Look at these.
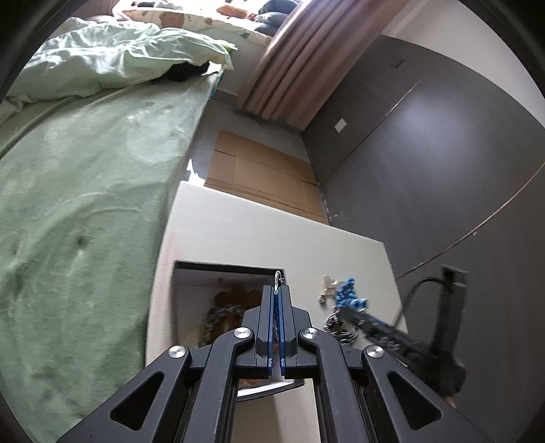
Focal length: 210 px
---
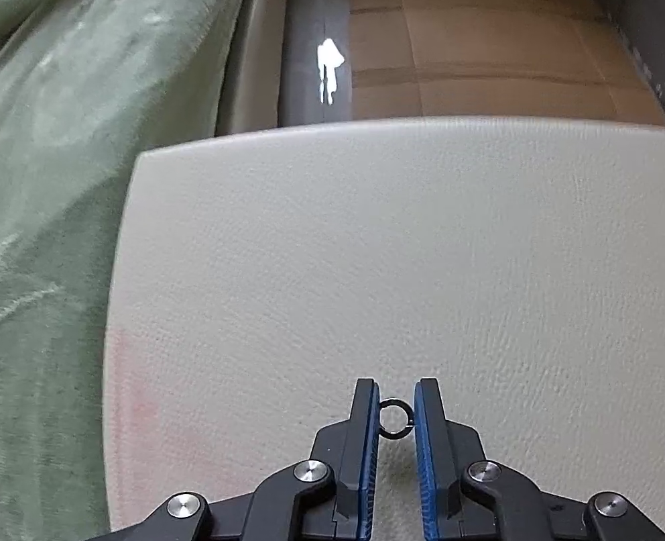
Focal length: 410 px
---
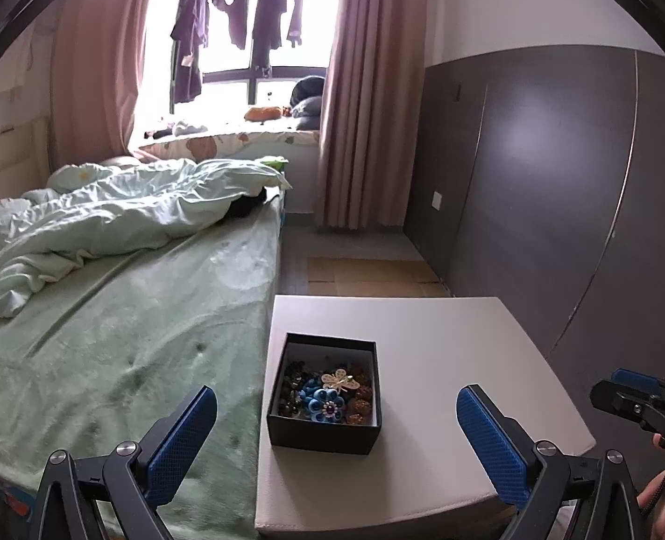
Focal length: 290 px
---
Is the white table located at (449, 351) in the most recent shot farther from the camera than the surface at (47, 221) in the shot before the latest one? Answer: Yes
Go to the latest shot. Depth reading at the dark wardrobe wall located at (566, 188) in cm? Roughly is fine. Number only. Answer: 61
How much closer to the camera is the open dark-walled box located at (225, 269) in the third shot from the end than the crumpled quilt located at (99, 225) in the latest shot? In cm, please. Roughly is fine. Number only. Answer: 37
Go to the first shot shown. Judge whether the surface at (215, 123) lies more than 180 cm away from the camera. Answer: No
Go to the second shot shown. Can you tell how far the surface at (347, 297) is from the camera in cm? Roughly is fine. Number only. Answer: 14
